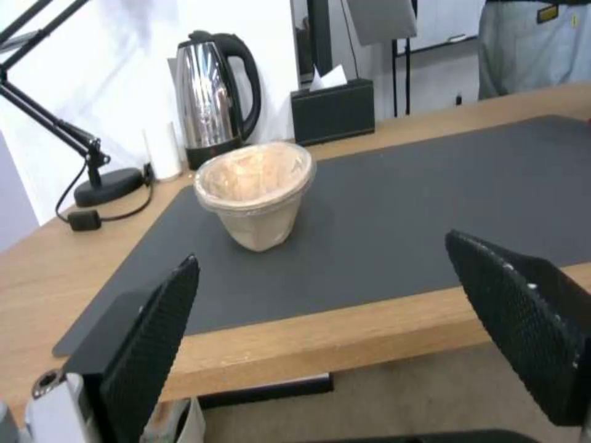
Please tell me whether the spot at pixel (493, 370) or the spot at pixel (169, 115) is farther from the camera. The spot at pixel (493, 370).
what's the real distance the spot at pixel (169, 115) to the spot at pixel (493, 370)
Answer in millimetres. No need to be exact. 1358mm.
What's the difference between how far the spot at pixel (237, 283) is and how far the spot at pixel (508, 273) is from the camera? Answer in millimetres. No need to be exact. 226mm.
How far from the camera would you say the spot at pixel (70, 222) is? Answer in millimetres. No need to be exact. 530mm.
